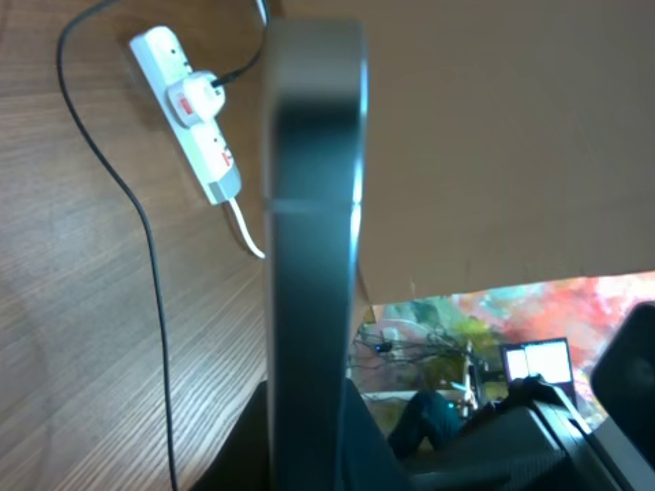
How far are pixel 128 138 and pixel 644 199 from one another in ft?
2.683

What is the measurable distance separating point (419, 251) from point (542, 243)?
231 millimetres

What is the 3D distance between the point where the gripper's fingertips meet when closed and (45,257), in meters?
0.329

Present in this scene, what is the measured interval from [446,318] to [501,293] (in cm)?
31.1

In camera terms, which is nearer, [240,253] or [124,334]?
[124,334]

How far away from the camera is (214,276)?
1.740 feet

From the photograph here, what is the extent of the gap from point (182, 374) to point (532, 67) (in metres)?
0.716

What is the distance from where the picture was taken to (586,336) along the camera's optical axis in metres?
2.327

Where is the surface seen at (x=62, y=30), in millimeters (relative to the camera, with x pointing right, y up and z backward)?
(-240, 195, -385)

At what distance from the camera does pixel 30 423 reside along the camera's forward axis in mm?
309

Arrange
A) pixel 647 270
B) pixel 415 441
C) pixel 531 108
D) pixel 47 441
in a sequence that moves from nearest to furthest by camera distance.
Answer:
1. pixel 47 441
2. pixel 531 108
3. pixel 647 270
4. pixel 415 441

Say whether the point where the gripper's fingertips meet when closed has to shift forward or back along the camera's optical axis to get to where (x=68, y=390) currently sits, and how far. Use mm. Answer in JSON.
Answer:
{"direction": "forward", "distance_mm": 245}

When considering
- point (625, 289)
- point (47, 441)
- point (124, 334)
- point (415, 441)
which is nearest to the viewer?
point (47, 441)

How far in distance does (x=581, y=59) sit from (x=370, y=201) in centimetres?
43.2

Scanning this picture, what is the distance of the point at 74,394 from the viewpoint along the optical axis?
1.125 feet

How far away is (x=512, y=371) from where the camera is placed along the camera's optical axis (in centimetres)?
230.6

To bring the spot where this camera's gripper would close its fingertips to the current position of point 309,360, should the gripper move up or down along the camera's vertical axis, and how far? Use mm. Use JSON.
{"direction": "up", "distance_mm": 19}

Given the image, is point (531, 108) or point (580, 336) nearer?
point (531, 108)

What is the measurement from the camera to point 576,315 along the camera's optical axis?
2310 millimetres

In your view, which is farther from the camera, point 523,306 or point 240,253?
point 523,306

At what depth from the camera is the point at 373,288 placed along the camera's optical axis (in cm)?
101.3

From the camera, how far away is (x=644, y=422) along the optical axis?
13.5 cm

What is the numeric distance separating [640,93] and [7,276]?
0.876 m

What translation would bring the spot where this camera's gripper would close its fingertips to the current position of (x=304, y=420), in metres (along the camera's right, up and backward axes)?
(0.003, 0.010, 0.035)

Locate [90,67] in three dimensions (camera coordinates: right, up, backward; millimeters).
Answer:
(-227, 170, -409)

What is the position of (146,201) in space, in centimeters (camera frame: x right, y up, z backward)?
(-18.7, 4.6, -44.8)

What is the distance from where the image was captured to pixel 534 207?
83.5 centimetres
